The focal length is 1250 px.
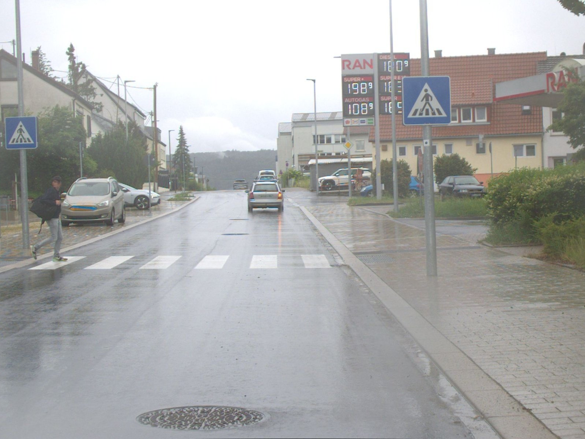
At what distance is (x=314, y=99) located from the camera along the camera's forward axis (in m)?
19.5

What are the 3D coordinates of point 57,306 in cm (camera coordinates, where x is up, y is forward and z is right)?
(-204, 2973, -556)

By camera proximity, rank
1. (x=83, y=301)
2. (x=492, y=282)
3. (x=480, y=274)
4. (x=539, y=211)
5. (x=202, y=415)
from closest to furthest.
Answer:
(x=202, y=415), (x=492, y=282), (x=480, y=274), (x=539, y=211), (x=83, y=301)

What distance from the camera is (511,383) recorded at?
925 cm

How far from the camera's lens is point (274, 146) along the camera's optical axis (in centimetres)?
1951

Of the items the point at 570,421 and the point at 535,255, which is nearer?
the point at 570,421

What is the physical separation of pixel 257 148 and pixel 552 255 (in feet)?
19.5

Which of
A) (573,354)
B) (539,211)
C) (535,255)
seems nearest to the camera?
(573,354)

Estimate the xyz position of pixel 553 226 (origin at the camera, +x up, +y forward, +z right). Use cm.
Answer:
(-12, 2218, 461)

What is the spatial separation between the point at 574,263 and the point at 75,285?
13.6 meters

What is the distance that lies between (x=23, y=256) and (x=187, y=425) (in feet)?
59.7

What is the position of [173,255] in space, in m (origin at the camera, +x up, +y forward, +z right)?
(-0.74, 25.87, -2.46)

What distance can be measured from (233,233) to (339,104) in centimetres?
258

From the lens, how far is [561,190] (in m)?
26.0

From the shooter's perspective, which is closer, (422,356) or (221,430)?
(221,430)

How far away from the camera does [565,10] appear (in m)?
18.9

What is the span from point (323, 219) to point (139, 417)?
37.5ft

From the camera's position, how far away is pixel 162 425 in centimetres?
814

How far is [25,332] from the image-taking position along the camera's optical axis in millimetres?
29609

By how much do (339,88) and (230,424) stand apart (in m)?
12.0

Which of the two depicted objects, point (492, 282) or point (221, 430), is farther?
point (492, 282)

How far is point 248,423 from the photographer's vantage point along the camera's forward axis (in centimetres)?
807

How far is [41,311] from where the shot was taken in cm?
2961
